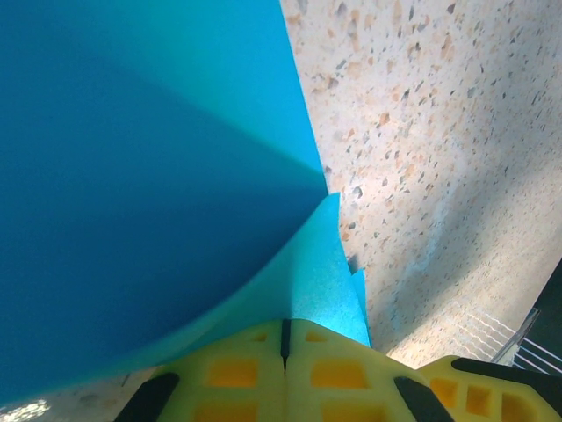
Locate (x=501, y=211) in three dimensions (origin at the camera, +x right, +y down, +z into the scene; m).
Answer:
(0.120, 0.000, 0.184)

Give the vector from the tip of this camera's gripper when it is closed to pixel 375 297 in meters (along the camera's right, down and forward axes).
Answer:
(0.034, -0.002, 0.033)

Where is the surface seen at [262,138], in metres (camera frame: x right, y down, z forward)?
(-0.003, -0.013, 0.063)

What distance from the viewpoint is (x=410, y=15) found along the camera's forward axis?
2.93 inches

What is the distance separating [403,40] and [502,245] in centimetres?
19.4

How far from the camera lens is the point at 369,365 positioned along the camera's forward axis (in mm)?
67

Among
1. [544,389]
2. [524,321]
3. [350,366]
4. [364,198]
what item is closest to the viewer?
[350,366]

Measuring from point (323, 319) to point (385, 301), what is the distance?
1.64 inches

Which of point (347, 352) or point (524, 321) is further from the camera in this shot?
point (524, 321)

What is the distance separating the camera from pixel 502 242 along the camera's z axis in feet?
0.705

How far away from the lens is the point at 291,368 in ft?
0.215

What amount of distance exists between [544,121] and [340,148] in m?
0.148

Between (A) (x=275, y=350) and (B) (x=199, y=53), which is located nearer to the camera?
(B) (x=199, y=53)

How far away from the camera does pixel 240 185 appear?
0.064 meters

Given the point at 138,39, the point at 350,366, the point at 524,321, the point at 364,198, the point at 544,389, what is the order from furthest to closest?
the point at 524,321 → the point at 544,389 → the point at 364,198 → the point at 350,366 → the point at 138,39

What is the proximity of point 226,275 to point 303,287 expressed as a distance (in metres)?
0.025

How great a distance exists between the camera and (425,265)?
0.145 metres

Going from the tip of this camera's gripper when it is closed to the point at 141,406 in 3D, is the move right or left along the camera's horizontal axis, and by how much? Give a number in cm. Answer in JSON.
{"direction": "left", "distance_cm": 2.4}

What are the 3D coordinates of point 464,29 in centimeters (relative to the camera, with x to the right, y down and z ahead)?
(4.9, -4.8, 9.0)

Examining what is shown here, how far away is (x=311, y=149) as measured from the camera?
0.072 meters

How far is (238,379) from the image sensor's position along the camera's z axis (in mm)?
73

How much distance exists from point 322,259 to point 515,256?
0.790ft

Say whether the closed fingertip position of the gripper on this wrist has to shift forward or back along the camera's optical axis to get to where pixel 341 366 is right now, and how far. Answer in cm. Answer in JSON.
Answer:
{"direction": "back", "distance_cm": 2.2}

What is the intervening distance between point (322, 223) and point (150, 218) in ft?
0.138

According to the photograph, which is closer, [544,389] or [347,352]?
[347,352]

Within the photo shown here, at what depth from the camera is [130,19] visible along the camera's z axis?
43 millimetres

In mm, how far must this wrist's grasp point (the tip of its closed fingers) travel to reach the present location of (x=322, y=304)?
14
